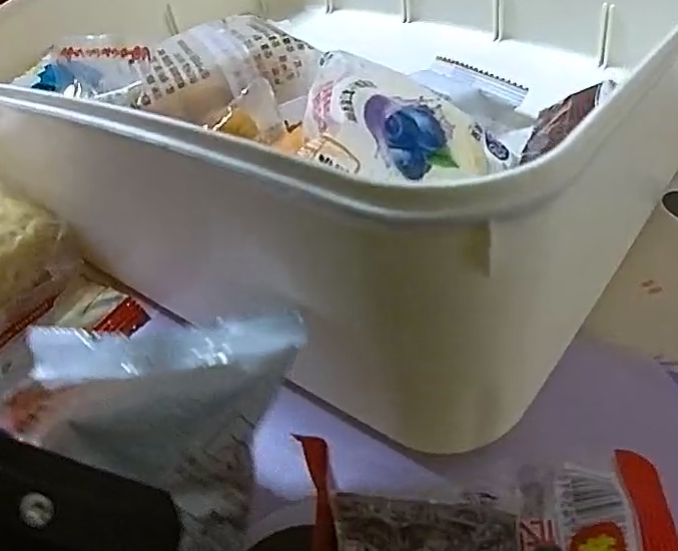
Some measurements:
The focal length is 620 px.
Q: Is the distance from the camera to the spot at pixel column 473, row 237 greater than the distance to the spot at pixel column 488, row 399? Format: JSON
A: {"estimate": false}
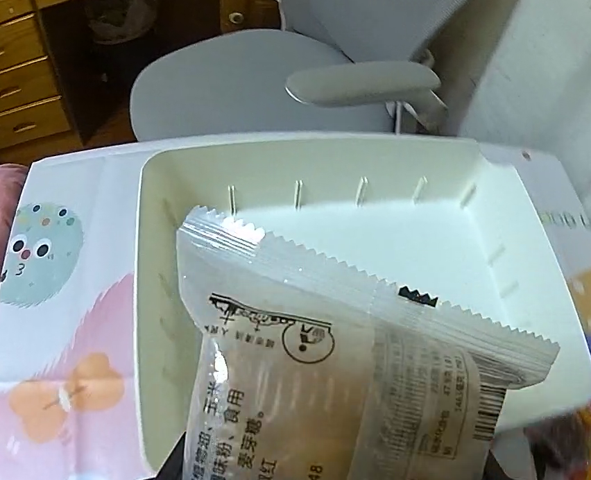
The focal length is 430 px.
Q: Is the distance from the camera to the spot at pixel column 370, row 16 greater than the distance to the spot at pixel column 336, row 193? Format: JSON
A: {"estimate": true}
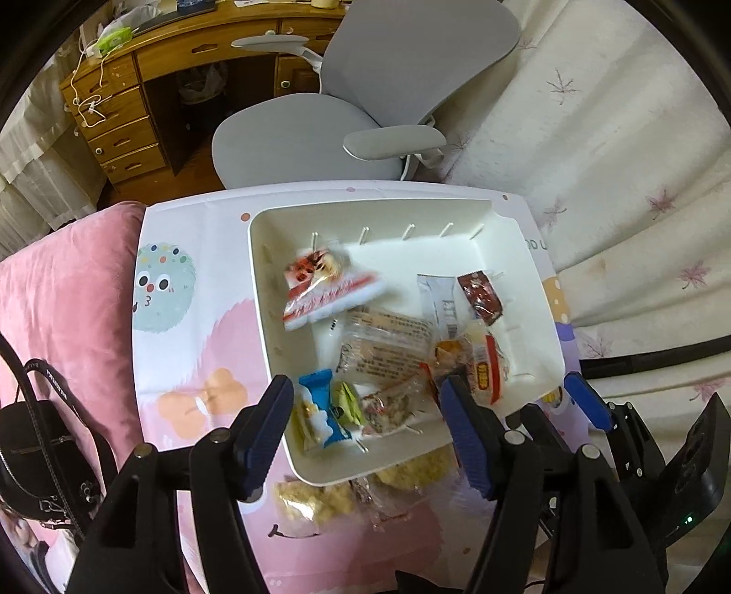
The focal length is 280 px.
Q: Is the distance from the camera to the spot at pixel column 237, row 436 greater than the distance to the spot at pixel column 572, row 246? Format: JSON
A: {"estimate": false}
